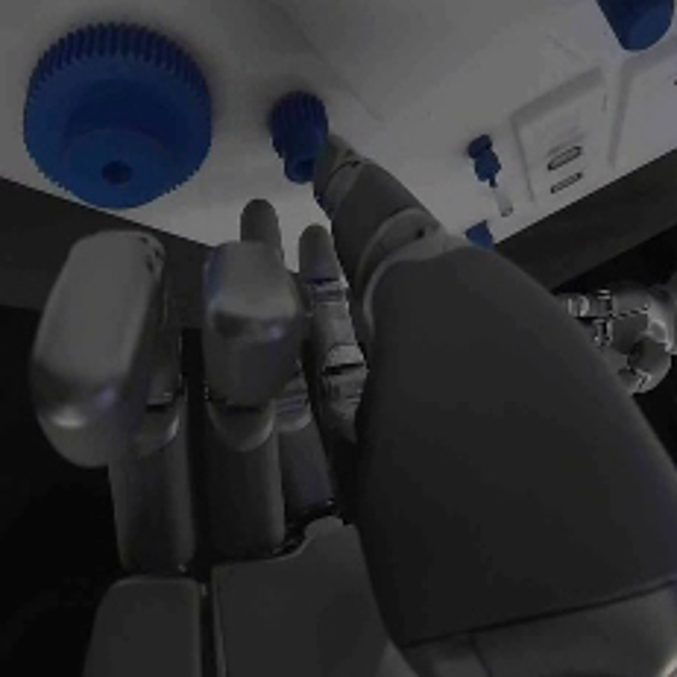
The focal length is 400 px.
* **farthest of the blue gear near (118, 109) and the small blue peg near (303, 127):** the small blue peg
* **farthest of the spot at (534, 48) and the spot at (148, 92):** the spot at (534, 48)
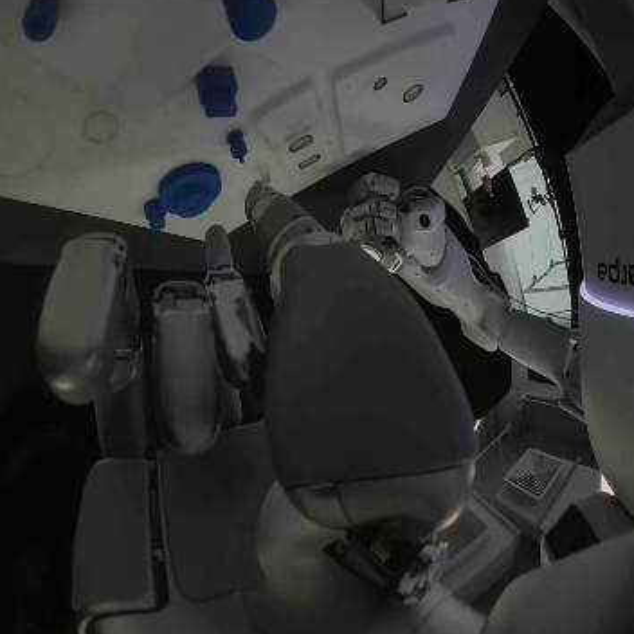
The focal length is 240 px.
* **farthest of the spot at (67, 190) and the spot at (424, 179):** the spot at (424, 179)
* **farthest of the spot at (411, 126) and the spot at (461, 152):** the spot at (461, 152)
